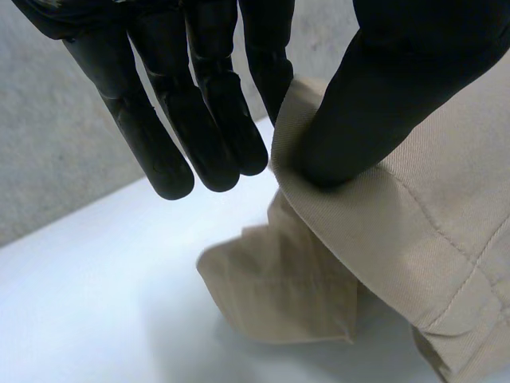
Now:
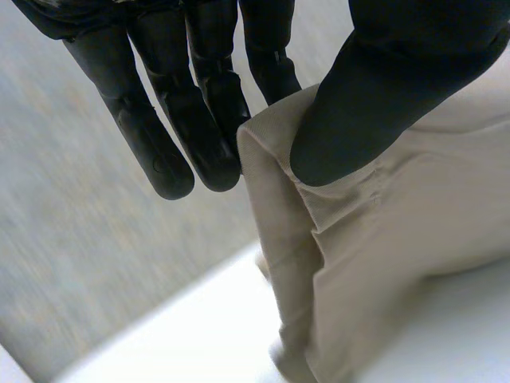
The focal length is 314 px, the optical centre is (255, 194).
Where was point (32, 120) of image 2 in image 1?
out of view
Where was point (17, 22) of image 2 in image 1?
out of view
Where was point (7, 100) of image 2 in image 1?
out of view
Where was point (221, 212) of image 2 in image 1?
[92, 125]
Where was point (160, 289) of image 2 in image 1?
[13, 199]
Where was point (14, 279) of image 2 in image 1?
out of view
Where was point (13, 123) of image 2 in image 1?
out of view
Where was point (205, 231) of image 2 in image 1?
[72, 144]
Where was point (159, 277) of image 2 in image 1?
[12, 186]
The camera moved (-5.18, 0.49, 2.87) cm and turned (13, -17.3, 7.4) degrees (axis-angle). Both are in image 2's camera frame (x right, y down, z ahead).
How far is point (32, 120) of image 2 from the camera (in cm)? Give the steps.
In image 1: out of view, so can't triangulate
Depth by eye ≈ 53.4 cm
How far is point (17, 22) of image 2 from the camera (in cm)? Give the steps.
In image 1: out of view, so can't triangulate
Depth by eye ≈ 52.7 cm
